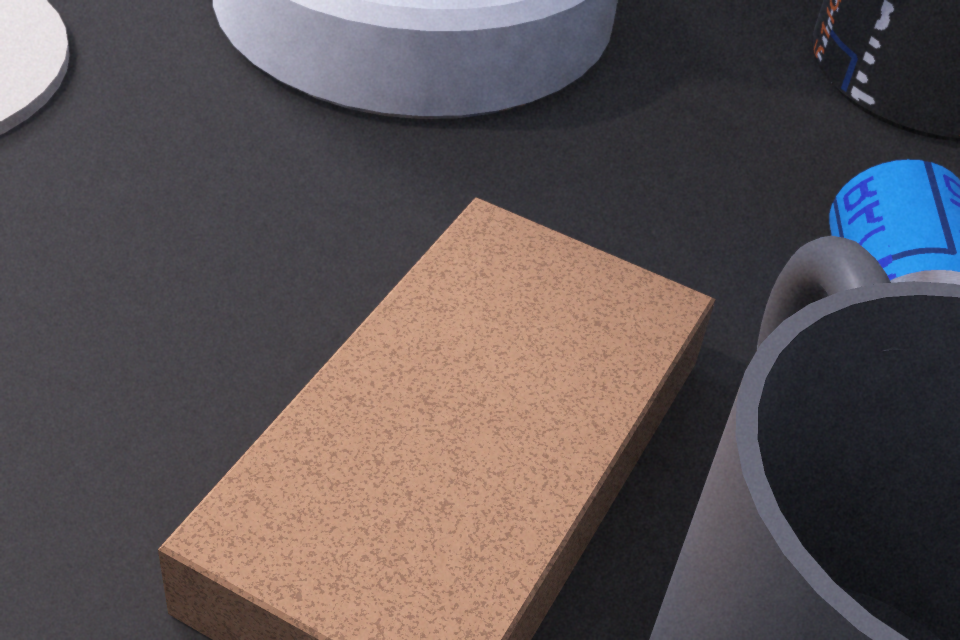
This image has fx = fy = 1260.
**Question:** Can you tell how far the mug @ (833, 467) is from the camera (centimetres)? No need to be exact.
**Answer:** Approx. 22 cm

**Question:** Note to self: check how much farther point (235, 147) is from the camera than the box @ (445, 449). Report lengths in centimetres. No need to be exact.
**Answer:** Approx. 9 cm

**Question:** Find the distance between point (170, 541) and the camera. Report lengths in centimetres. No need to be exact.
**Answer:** Approx. 22 cm

